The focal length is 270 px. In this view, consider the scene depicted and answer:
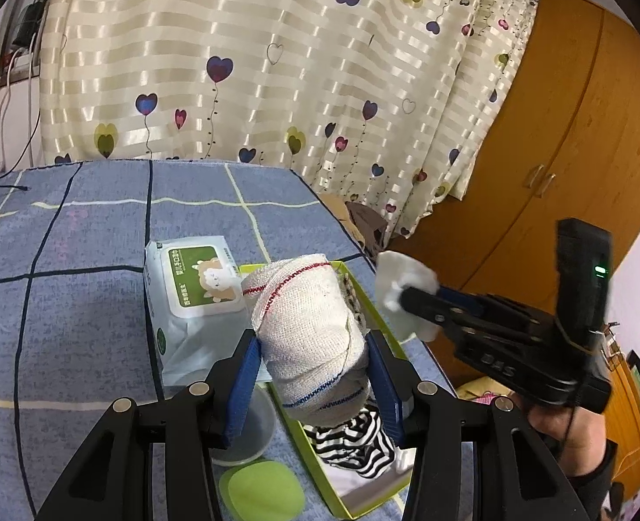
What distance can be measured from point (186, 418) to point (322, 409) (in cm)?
5.9

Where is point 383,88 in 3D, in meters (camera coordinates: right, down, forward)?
(0.195, -0.516, 0.679)

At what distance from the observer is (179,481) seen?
0.038 metres

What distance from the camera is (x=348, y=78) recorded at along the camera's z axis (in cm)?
56.0

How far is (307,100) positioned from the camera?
59.7cm

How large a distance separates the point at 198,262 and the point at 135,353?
0.358 ft

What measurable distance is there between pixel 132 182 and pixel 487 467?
1.765ft

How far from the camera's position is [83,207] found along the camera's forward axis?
28.8 centimetres

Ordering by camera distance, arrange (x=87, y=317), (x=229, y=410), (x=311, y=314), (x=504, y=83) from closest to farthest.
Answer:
(x=229, y=410), (x=311, y=314), (x=87, y=317), (x=504, y=83)

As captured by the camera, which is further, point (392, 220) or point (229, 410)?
point (392, 220)

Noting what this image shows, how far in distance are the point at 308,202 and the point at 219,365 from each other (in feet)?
1.555

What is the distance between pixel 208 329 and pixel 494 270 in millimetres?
971

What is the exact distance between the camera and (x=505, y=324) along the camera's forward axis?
0.556 ft

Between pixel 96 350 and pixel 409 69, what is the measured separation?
930 millimetres

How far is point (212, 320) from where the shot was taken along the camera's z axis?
19.2cm

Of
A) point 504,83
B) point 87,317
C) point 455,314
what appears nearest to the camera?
point 455,314

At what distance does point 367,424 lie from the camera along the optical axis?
193 millimetres

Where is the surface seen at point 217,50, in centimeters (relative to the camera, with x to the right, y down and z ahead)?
(-21.7, -46.0, 42.4)

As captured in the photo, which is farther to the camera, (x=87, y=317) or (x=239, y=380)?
(x=87, y=317)

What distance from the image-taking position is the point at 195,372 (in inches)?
7.17

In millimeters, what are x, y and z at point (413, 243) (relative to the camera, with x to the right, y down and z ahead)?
(399, -72, 1102)

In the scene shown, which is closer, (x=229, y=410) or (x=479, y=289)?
(x=229, y=410)

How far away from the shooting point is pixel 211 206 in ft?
1.360
